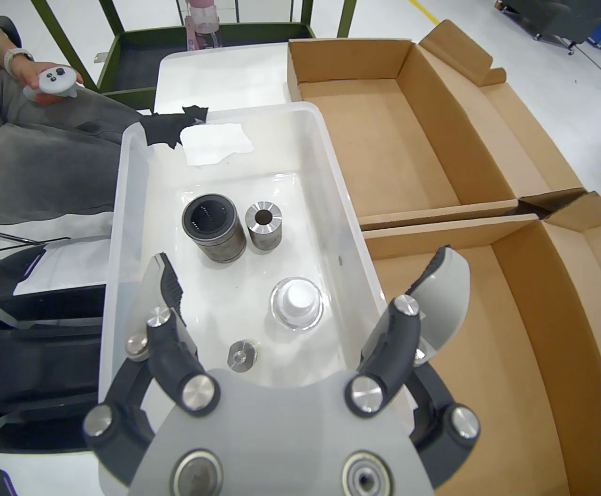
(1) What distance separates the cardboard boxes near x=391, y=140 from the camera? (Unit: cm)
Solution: 34.6cm.
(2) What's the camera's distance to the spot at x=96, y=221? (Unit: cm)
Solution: 54.5cm.
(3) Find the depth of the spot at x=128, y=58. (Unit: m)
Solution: 0.690m.
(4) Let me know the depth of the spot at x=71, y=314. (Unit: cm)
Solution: 54.5cm.
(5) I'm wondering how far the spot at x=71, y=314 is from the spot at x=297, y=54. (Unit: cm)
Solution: 78.5cm.
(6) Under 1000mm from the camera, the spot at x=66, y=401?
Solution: Yes.
